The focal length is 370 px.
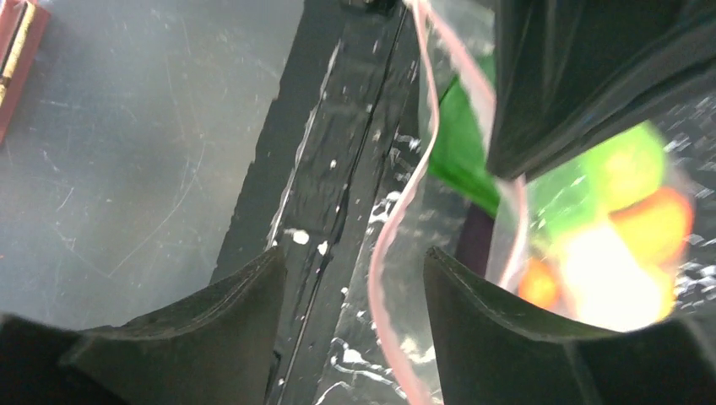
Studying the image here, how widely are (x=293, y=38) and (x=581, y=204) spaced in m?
0.365

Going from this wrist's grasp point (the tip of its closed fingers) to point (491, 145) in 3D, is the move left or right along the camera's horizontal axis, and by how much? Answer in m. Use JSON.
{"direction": "right", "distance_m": 0.058}

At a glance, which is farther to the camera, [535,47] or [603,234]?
[603,234]

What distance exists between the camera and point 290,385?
39.7cm

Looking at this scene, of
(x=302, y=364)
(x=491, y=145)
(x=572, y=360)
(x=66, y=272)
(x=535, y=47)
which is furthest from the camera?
(x=66, y=272)

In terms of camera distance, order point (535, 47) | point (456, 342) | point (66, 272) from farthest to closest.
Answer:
point (66, 272) → point (535, 47) → point (456, 342)

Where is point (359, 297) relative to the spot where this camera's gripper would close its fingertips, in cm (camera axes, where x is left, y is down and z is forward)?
(-0.3, 8.0, 24.9)

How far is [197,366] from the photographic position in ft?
0.223

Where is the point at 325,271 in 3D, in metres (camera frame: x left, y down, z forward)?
(0.037, 0.072, 0.408)

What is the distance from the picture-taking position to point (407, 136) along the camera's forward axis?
1.362 feet

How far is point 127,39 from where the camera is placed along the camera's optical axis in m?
0.474

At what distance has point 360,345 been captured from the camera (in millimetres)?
391

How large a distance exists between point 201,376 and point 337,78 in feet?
1.340

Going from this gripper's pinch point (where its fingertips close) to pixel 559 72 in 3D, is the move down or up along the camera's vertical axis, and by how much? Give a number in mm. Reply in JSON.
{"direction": "up", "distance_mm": 64}

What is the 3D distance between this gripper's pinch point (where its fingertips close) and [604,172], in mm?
213

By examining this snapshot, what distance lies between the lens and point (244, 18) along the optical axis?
45.7 centimetres

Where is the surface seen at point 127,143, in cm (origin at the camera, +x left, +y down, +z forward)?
(28.9, -7.8, 45.3)

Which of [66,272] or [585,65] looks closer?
[585,65]

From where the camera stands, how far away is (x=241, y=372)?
0.304 feet

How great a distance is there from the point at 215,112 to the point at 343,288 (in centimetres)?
26.2

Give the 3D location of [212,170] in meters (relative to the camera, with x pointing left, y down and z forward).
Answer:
(0.174, -0.043, 0.436)

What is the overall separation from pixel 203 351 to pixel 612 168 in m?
0.287

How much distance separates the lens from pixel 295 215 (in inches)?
16.49

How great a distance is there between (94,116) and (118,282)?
216 millimetres

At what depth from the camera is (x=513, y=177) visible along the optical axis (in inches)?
5.82

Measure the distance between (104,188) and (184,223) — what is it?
0.118 metres

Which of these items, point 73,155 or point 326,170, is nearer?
point 326,170
